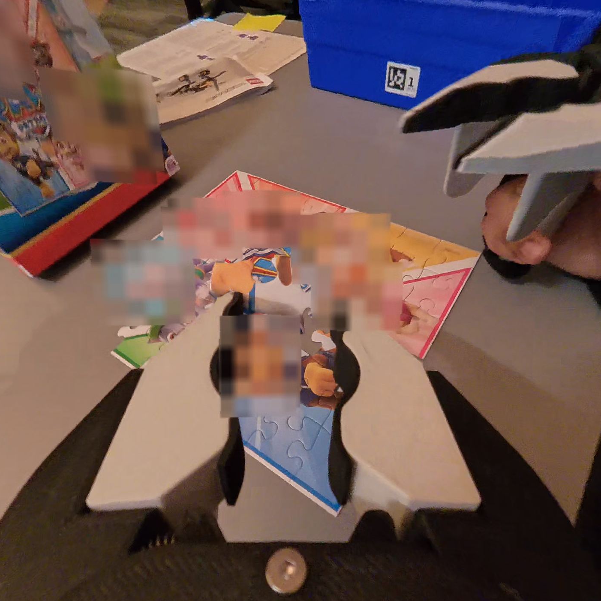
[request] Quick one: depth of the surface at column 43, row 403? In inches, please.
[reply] 9.1 in
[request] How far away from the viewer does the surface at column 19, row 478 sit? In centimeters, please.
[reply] 20.0 cm
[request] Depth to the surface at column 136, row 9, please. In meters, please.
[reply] 3.491 m
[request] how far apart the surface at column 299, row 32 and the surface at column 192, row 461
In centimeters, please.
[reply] 75.2 cm
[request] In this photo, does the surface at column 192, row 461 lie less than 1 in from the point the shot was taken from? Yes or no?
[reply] no
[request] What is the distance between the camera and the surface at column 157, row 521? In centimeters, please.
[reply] 5.7 cm
